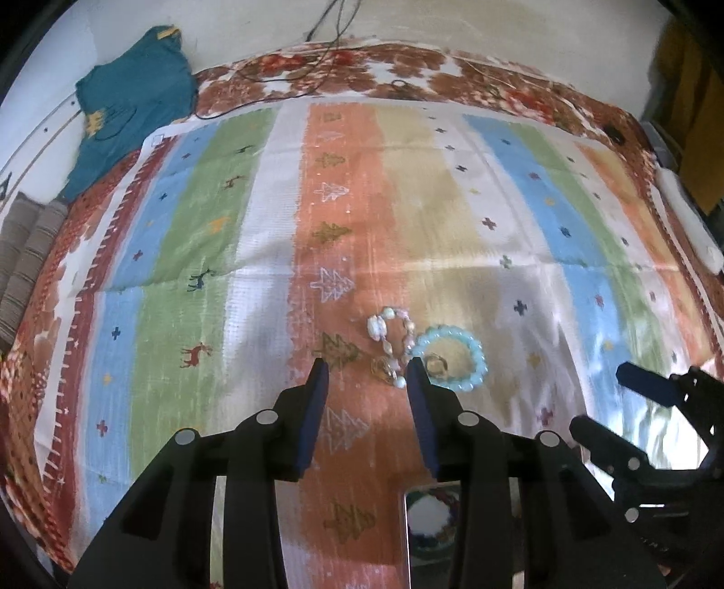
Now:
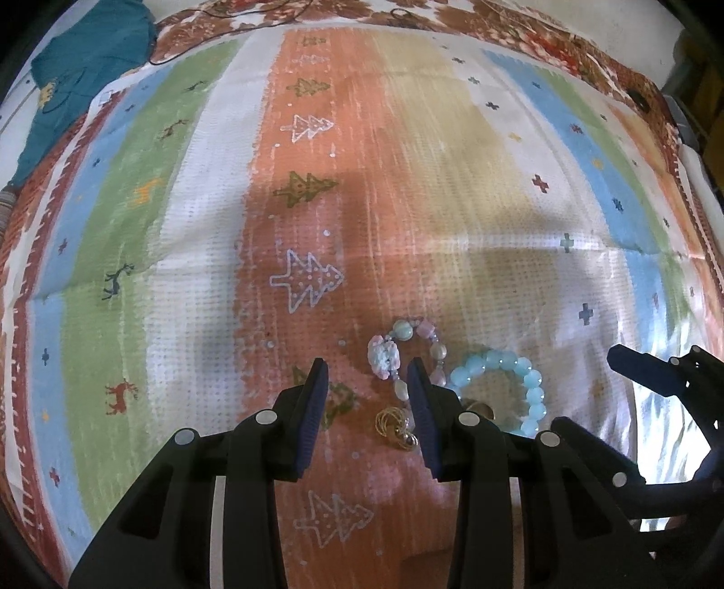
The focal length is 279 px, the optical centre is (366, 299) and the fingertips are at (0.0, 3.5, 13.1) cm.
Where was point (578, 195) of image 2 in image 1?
[522, 228]
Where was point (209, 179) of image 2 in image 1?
[267, 221]
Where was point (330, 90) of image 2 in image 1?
[345, 163]
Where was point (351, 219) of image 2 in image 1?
[359, 251]
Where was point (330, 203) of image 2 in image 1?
[346, 241]
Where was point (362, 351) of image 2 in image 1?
[364, 325]
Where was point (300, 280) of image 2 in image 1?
[328, 285]
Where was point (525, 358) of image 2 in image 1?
[470, 333]
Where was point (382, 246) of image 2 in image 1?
[377, 267]
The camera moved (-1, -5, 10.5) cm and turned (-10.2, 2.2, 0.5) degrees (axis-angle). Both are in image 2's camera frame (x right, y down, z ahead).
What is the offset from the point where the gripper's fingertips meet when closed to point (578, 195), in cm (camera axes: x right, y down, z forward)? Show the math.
Same point in image 1: (522, 228)
Lens distortion: too large to triangulate
Depth ≈ 19.3 cm
Right of the camera ≈ 20.1 cm
Down from the camera ≈ -9.8 cm
Offset = (right, down, depth) - fingertips = (20.1, -9.8, 19.3) - (0.0, 3.5, 13.1) = (20.1, -13.3, 6.2) cm
If I closed now, would that point be between the fingertips? no
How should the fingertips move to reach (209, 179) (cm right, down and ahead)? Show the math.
Same point in image 1: (267, 221)
Lens distortion: too large to triangulate
Depth ≈ 16.9 cm
Right of the camera ≈ -11.7 cm
Down from the camera ≈ -8.9 cm
Offset = (right, down, depth) - fingertips = (-11.7, -8.9, 16.9) - (0.0, 3.5, 13.1) = (-11.7, -12.4, 3.8) cm
If I closed now, would that point be between the fingertips? no
